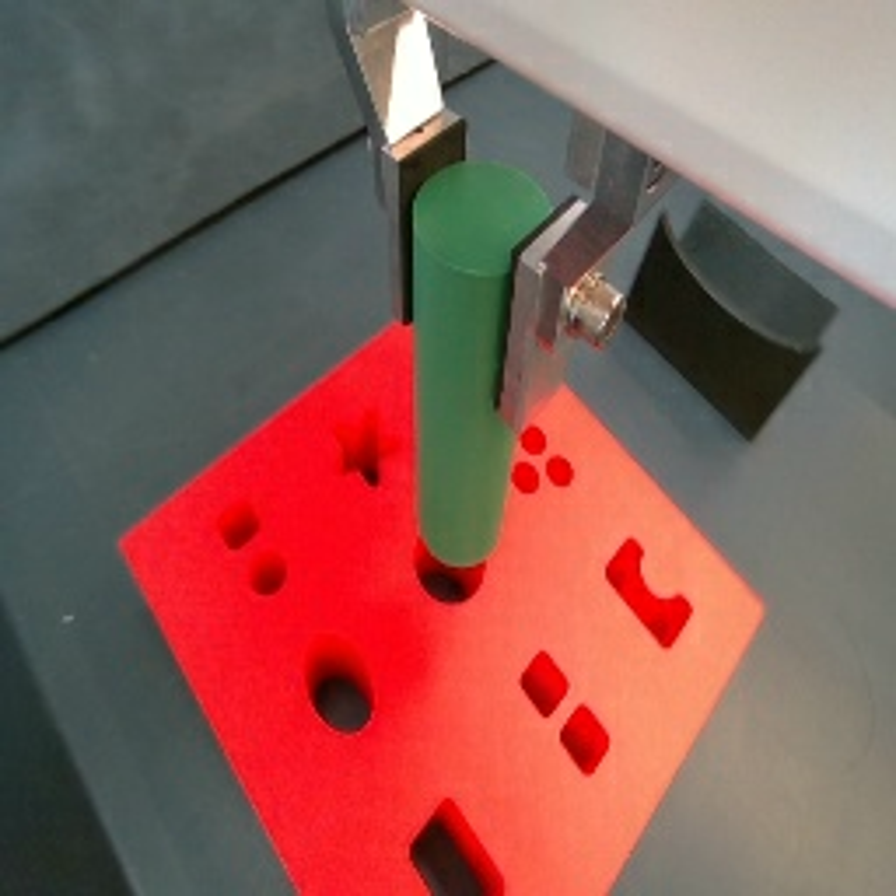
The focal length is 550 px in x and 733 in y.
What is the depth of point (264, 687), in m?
0.235
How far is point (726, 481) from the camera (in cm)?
36.9
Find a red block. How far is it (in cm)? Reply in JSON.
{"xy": [530, 715], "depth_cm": 24.2}
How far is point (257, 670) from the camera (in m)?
0.238
